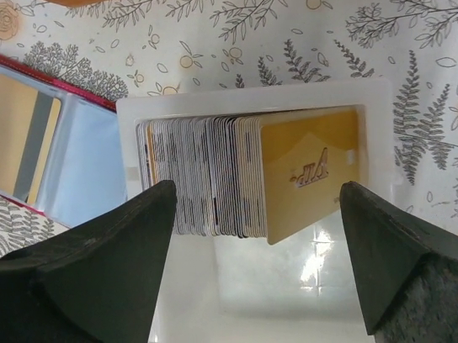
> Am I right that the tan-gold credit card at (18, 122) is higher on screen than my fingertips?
Yes.
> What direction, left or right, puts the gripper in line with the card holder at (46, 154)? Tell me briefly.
The card holder lies to the gripper's left.
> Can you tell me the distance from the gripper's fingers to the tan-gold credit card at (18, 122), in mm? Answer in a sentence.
The distance from the fingertips to the tan-gold credit card at (18, 122) is 208 mm.
